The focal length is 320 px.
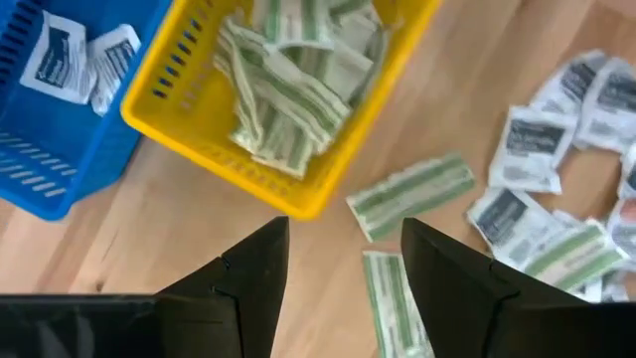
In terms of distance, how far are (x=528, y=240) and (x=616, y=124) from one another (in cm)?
9.7

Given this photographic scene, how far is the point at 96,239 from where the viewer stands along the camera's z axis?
0.221 metres

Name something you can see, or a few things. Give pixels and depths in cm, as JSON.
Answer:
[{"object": "yellow bin", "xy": [311, 189], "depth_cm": 18.1}, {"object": "blue bin", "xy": [60, 110], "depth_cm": 21.2}]

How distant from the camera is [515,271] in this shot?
0.068 meters

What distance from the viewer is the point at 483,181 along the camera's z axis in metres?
0.218

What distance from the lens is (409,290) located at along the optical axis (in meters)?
0.222

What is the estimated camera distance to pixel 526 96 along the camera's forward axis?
0.215m

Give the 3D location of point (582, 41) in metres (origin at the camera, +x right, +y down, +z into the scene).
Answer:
(0.176, -0.094, 0.213)

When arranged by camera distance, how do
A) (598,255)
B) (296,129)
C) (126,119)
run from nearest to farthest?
(126,119) → (296,129) → (598,255)

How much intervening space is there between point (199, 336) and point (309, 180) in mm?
150

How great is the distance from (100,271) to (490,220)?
10.70 inches

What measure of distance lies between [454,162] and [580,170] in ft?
0.292

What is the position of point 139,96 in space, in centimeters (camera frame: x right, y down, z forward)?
(-9.1, -4.3, 16.2)

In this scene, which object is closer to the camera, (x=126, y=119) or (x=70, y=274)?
(x=126, y=119)

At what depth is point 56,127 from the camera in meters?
0.212

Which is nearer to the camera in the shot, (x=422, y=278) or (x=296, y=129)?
(x=422, y=278)

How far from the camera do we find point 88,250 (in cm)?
22.2

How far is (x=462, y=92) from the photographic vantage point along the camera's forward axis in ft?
0.706
